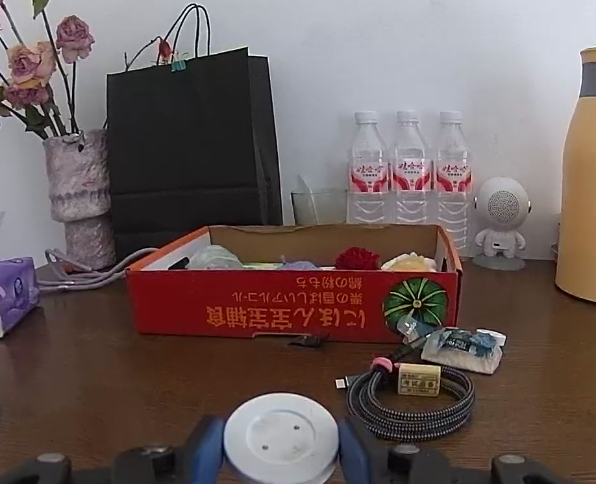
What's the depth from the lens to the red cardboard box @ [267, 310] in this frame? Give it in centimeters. I'd estimate 44.9 cm.
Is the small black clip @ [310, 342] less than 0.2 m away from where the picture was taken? no
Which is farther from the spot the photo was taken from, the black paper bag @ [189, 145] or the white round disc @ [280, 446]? I think the black paper bag.
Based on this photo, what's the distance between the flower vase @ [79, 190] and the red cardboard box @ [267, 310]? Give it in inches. I get 18.3 in.
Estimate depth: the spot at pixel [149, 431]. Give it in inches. Its depth is about 12.2 in.
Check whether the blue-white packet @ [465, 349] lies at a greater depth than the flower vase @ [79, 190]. no
